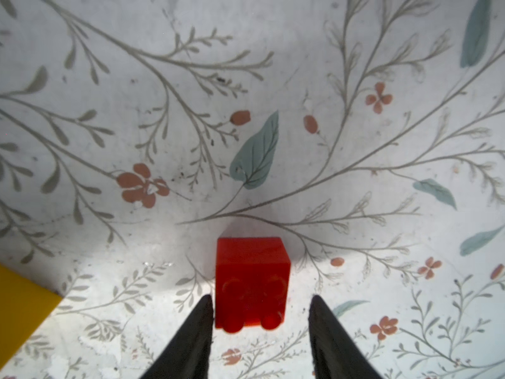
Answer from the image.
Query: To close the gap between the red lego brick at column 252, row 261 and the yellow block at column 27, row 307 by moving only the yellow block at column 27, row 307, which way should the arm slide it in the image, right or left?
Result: right
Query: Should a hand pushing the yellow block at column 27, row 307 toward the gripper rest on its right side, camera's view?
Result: no
